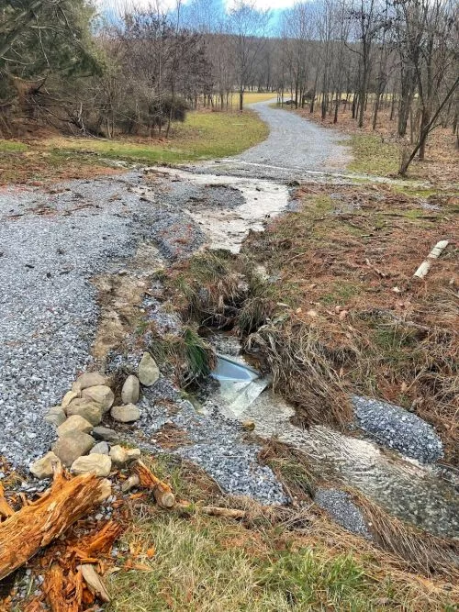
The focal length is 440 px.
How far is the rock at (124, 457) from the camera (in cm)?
352.9
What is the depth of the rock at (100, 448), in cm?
360.7
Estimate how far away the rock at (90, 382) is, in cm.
457.0
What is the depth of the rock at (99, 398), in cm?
435.5
